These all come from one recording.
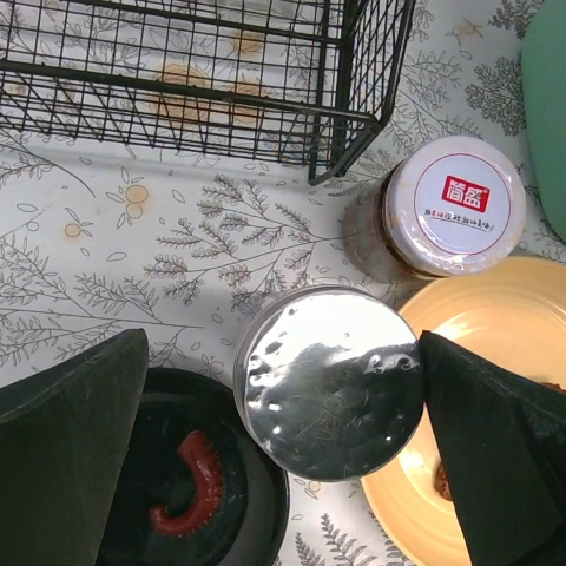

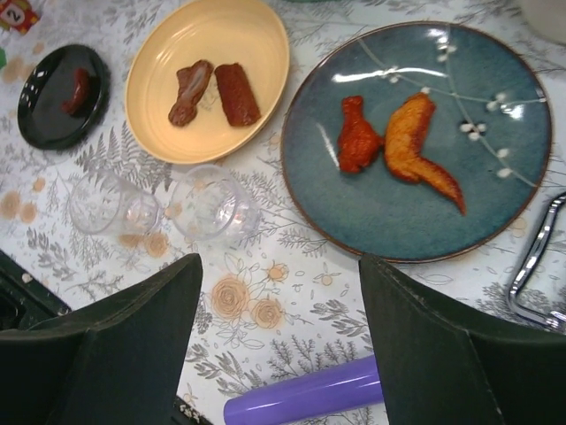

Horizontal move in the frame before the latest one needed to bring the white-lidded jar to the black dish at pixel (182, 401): left.
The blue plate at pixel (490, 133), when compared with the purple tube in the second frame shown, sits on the right.
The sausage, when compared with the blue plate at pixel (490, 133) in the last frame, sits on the left.
